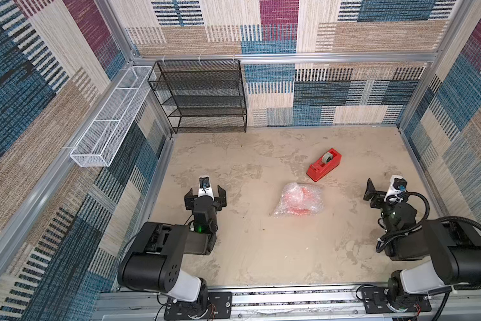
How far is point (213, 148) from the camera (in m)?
1.16
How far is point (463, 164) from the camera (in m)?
0.87
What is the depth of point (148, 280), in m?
0.44
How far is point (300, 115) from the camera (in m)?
1.22
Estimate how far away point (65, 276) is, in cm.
65.4
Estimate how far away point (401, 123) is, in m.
1.24
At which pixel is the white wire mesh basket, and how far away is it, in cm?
(100, 143), 72.1 cm
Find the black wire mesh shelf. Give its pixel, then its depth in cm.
(199, 96), 111.8 cm
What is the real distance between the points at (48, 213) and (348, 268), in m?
0.87
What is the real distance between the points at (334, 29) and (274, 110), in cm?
44.5
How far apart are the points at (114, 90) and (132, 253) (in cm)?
59.9
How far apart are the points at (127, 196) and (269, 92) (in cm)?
71.5
